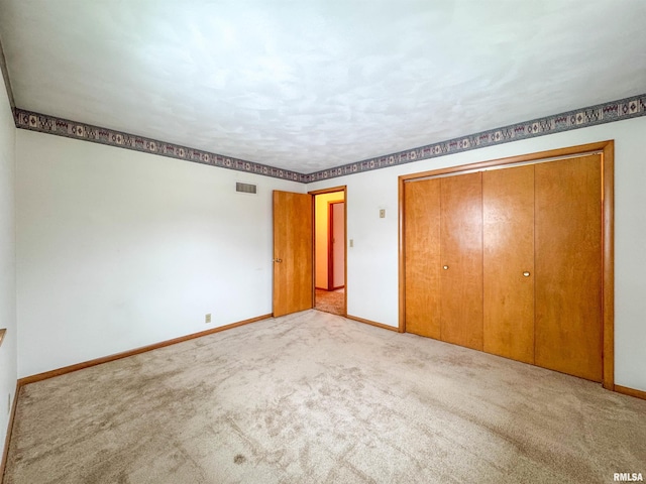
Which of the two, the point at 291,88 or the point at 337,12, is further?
the point at 291,88

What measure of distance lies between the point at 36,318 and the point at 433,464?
3.44 meters

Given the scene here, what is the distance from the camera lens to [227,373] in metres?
2.57

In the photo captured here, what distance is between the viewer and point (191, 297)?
345cm

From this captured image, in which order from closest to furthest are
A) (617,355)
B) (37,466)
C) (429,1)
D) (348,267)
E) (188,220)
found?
(429,1) < (37,466) < (617,355) < (188,220) < (348,267)

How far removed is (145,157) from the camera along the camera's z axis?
3.07m

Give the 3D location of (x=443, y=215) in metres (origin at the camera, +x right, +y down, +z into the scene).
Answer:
(1.50, -0.33, 3.30)

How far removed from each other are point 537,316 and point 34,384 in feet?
15.7

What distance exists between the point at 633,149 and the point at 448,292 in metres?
2.04

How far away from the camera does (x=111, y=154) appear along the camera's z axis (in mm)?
2830

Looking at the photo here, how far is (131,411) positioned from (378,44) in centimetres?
306

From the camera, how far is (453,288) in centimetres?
324

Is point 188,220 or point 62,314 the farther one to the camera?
point 188,220

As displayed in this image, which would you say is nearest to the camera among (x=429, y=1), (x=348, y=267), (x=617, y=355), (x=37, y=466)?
(x=429, y=1)

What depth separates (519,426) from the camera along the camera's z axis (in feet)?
6.07

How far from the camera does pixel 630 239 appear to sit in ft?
7.22

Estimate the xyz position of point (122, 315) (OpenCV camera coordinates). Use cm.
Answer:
(-219, 80, 290)

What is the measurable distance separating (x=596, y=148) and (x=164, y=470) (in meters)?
4.04

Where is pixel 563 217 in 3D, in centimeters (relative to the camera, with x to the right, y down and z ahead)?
(231, -24, 254)

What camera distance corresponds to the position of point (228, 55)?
1652 millimetres

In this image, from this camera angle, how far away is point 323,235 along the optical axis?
22.0 ft

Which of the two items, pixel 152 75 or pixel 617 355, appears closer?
pixel 152 75

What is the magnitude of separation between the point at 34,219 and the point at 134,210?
78 centimetres
